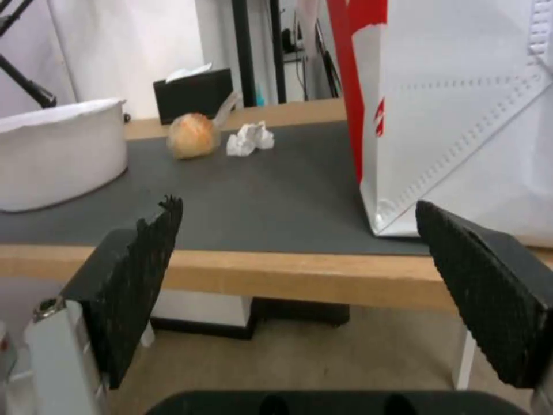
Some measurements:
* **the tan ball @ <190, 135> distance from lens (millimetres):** 502
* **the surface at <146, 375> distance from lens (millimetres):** 1187
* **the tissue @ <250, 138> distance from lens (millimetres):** 489
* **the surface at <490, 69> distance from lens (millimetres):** 187
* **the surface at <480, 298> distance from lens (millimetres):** 86
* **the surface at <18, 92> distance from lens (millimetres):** 980
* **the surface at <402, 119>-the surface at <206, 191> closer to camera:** surface at <402, 119>
